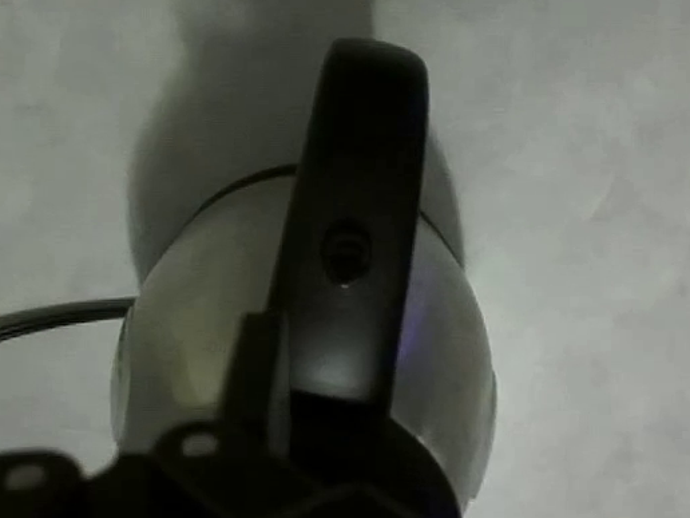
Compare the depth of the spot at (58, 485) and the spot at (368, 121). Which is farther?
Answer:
The spot at (368, 121)
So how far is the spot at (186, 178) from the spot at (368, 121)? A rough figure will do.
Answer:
Approximately 9 inches
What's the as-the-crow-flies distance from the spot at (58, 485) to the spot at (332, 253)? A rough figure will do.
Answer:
Approximately 7 inches
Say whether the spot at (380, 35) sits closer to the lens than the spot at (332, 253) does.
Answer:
No
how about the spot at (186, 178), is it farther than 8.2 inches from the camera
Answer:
Yes
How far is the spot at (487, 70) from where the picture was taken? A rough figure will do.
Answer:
Approximately 19 inches
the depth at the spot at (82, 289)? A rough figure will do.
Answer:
Approximately 20 inches
